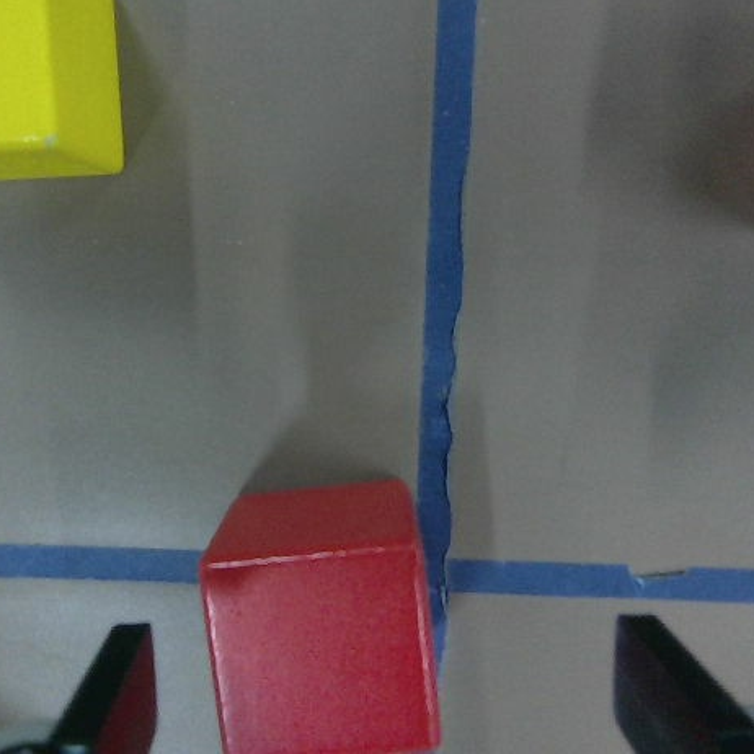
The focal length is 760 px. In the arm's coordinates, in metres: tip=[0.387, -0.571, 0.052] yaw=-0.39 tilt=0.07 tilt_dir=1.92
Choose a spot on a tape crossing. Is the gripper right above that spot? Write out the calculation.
Tape crossing: pixel (452, 580)
Where the gripper would land: (378, 626)
Error right in the picture ≈ 0.021 m
Error up in the picture ≈ -0.007 m, after correcting for the viewing angle (in raw pixels, the point is above the landing spot)
Picture right, in the arm's axes = (cos(yaw), sin(yaw)) = (cos(-0.39), sin(-0.39)) = (0.925, -0.380)
Picture up, in the arm's axes = (-sin(yaw), cos(yaw)) = (0.380, 0.925)
Move = error right * picture right + error up * picture up = 0.021 * (0.925, -0.380) + (-0.007) * (0.380, 0.925) = (0.017, -0.014) m
Goal = tip + move = (0.387, -0.571) + (0.017, -0.014) = (0.404, -0.585) m
Distance to move = sqrt(0.017^2 + (-0.014)^2) = 0.022 m
Lined up (within 0.02 m)? 0.022 >= 0.02, so no
